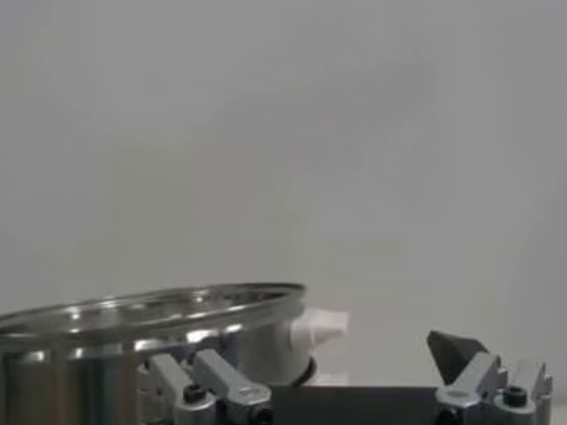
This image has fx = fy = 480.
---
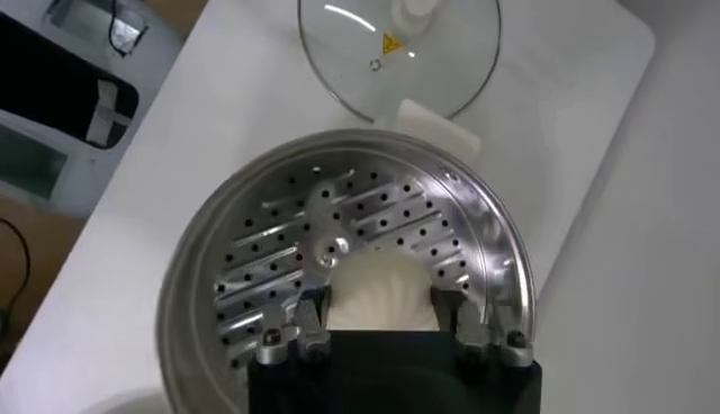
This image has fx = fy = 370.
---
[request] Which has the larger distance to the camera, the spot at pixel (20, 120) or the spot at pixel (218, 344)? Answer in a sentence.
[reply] The spot at pixel (20, 120) is more distant.
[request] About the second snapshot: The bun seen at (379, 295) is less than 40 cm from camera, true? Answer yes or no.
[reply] yes
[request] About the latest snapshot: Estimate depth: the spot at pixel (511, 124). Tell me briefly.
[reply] 54.2 cm, roughly.
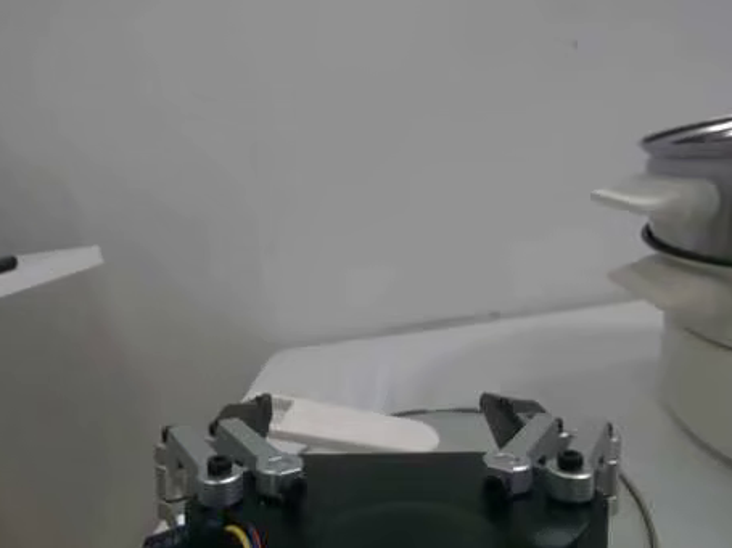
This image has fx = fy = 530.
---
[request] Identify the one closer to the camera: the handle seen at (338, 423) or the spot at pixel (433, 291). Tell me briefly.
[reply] The handle seen at (338, 423), I think.
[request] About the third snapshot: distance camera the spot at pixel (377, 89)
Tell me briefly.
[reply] Roughly 67.9 cm.
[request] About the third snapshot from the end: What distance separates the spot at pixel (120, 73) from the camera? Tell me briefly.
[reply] Maybe 70.8 cm.
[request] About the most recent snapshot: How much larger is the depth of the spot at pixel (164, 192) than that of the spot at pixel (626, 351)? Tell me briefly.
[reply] 18.3 cm farther.
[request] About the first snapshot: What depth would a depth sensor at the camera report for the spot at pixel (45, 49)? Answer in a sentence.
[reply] It's about 71.6 cm away.
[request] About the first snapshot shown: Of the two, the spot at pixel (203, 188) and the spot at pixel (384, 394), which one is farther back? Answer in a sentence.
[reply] The farther one is the spot at pixel (203, 188).
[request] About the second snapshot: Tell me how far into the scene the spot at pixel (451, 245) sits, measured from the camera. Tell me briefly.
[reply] Close to 37.1 cm.
